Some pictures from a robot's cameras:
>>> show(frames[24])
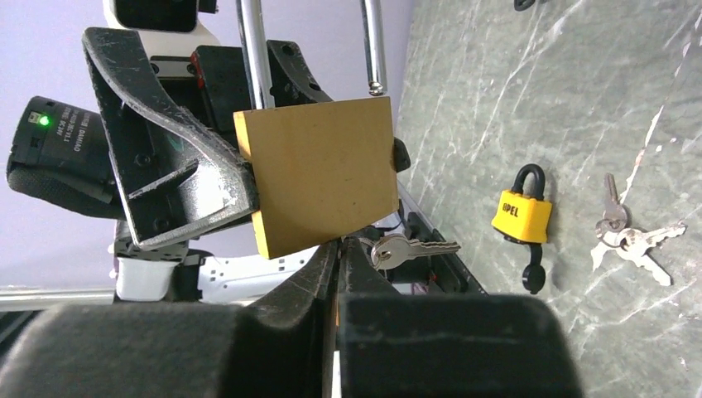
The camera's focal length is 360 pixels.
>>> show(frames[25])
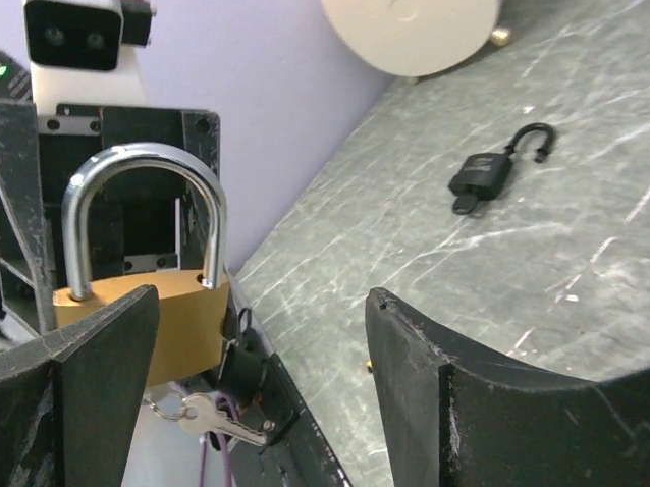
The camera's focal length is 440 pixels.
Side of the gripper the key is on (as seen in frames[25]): left
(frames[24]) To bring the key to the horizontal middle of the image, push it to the left.
